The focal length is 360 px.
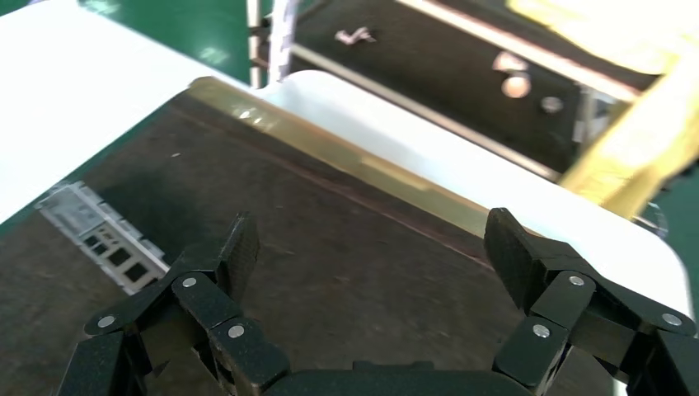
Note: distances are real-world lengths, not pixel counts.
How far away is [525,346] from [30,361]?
30.5 cm

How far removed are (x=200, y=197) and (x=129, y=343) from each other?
0.27 metres

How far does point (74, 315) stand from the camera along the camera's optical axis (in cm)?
25.8

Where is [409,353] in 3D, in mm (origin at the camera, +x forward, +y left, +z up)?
(298, -49, -126)

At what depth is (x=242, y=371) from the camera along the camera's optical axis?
0.07 metres

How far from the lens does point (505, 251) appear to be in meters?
0.14

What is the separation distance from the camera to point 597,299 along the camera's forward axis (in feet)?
0.34

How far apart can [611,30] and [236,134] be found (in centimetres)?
78.8

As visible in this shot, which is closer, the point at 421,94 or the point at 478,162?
the point at 478,162

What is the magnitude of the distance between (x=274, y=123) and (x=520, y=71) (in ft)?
3.96

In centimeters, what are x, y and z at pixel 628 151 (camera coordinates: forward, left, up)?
(78.7, -61.6, 11.3)

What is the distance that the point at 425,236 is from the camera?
368mm

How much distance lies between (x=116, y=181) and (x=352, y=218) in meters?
0.22

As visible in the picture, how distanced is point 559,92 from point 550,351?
4.924 ft

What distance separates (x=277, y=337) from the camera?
28.4cm

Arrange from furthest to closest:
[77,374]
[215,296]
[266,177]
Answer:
1. [266,177]
2. [215,296]
3. [77,374]

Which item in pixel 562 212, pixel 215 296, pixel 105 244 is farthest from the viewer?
pixel 562 212

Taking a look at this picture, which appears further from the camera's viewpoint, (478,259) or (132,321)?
(478,259)

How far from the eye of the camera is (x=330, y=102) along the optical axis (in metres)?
0.51

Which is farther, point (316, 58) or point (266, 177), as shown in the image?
point (316, 58)

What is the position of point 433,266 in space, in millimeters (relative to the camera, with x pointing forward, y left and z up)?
(350, -81, -63)

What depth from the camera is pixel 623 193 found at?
0.87 m

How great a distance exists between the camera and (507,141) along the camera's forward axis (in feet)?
3.81
